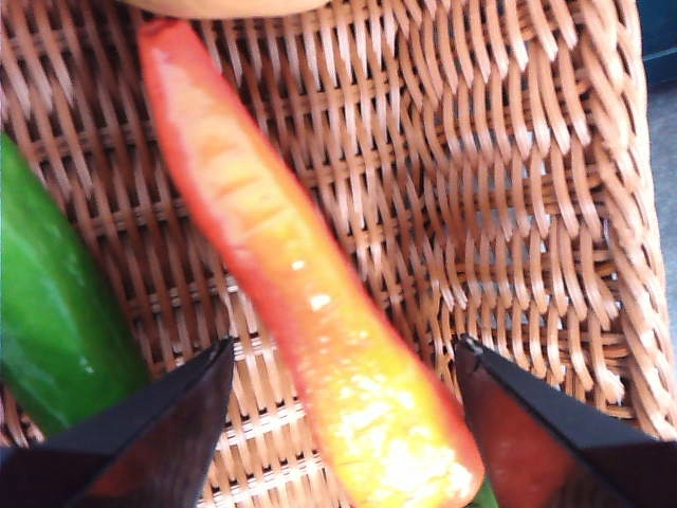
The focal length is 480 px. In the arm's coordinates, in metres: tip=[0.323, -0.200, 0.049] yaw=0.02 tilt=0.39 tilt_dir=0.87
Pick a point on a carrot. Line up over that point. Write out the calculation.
Carrot: at (391, 433)
Spot straight below the gripper: (350, 370)
Error right in the picture: about 0.008 m
Error up in the picture: about -0.013 m
Picture right, in the arm's axes = (cos(yaw), sin(yaw)) = (cos(0.02), sin(0.02)) = (1.000, 0.020)
Picture up, in the arm's axes = (-sin(yaw), cos(yaw)) = (-0.020, 1.000)
Move = error right * picture right + error up * picture up = 0.008 * (1.000, 0.020) + (-0.013) * (-0.020, 1.000) = (0.008, -0.013) m
Target = tip + move = (0.323, -0.200) + (0.008, -0.013) = (0.331, -0.213) m
Length of the move = sqrt(0.008^2 + (-0.013)^2) = 0.015 m
Lined up to begin with (within 0.02 m)? 0.015 < 0.02, so yes
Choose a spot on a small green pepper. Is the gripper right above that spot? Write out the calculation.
Small green pepper: at (71, 360)
Spot straight below the gripper: (350, 370)
Error right in the picture: about -0.063 m
Error up in the picture: about 0.008 m
Picture right, in the arm's axes = (cos(yaw), sin(yaw)) = (cos(0.02), sin(0.02)) = (1.000, 0.020)
Picture up, in the arm's axes = (-sin(yaw), cos(yaw)) = (-0.020, 1.000)
Move = error right * picture right + error up * picture up = -0.063 * (1.000, 0.020) + 0.008 * (-0.020, 1.000) = (-0.063, 0.007) m
Target = tip + move = (0.323, -0.200) + (-0.063, 0.007) = (0.260, -0.193) m
Length of the move = sqrt((-0.063)^2 + 0.007^2) = 0.063 m
Lined up (within 0.02 m)? 0.063 >= 0.02, so no
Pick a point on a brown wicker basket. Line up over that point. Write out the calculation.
Brown wicker basket: at (463, 138)
Spot straight below the gripper: (350, 370)
Error right in the picture: about 0.038 m
Error up in the picture: about 0.062 m
Picture right, in the arm's axes = (cos(yaw), sin(yaw)) = (cos(0.02), sin(0.02)) = (1.000, 0.020)
Picture up, in the arm's axes = (-sin(yaw), cos(yaw)) = (-0.020, 1.000)
Move = error right * picture right + error up * picture up = 0.038 * (1.000, 0.020) + 0.062 * (-0.020, 1.000) = (0.037, 0.063) m
Target = tip + move = (0.323, -0.200) + (0.037, 0.063) = (0.360, -0.137) m
Length of the move = sqrt(0.037^2 + 0.063^2) = 0.073 m
Lined up to begin with (within 0.02 m)? 0.073 >= 0.02, so no
